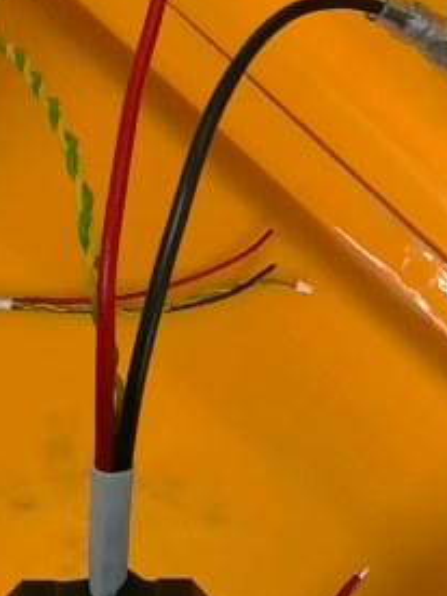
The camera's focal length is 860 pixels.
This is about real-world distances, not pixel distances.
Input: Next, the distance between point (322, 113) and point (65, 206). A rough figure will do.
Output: Close to 11 centimeters.
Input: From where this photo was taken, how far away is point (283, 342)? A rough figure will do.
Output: Roughly 33 centimeters.
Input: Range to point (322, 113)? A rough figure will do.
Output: Looks like 24 centimeters.
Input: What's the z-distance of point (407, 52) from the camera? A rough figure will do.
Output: 29 centimeters or so.
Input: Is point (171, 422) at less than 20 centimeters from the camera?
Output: No.
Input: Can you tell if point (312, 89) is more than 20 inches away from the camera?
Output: No.
